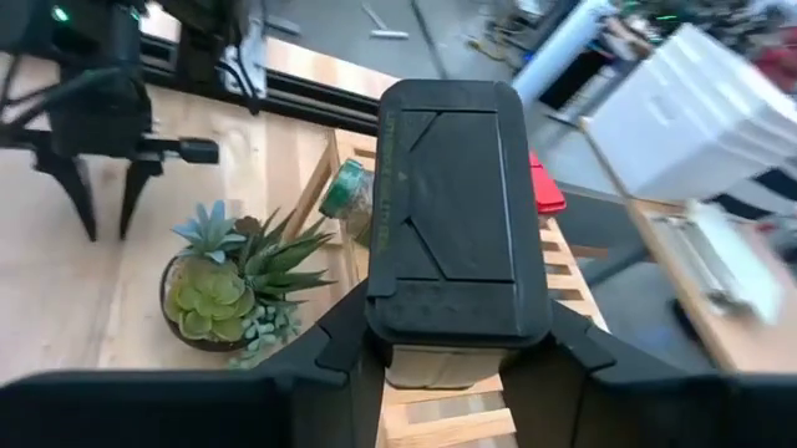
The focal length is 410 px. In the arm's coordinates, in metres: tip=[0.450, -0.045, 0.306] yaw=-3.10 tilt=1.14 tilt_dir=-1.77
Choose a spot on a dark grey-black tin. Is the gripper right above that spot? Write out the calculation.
Dark grey-black tin: at (455, 213)
Spot straight below the gripper: below the picture
Gap right in the picture: about -0.017 m
Gap up in the picture: about -0.008 m (measured in the arm's xy plane; from this camera angle, the point appears above the landing spot)
Picture right, in the arm's axes = (cos(yaw), sin(yaw)) = (cos(-3.10), sin(-3.10)) = (-0.999, -0.042)
Picture up, in the arm's axes = (-sin(yaw), cos(yaw)) = (0.042, -0.999)
Move = gap right * picture right + gap up * picture up = -0.017 * (-0.999, -0.042) + (-0.008) * (0.042, -0.999) = (0.017, 0.009) m
Target = tip + move = (0.450, -0.045) + (0.017, 0.009) = (0.467, -0.036) m
Distance to move = sqrt(0.017^2 + 0.009^2) = 0.019 m
Lined up (within 0.02 m)? 0.019 < 0.02, so yes
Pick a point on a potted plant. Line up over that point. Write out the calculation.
Potted plant: at (231, 293)
Spot straight below the gripper: below the picture
Gap right in the picture: about -0.044 m
Gap up in the picture: about 0.109 m
Picture right, in the arm's axes = (cos(yaw), sin(yaw)) = (cos(-3.10), sin(-3.10)) = (-0.999, -0.042)
Picture up, in the arm's axes = (-sin(yaw), cos(yaw)) = (0.042, -0.999)
Move = gap right * picture right + gap up * picture up = -0.044 * (-0.999, -0.042) + 0.109 * (0.042, -0.999) = (0.049, -0.107) m
Target = tip + move = (0.450, -0.045) + (0.049, -0.107) = (0.499, -0.152) m
Distance to move = sqrt(0.049^2 + (-0.107)^2) = 0.118 m
Lined up already (within 0.02 m)? 0.118 >= 0.02, so no
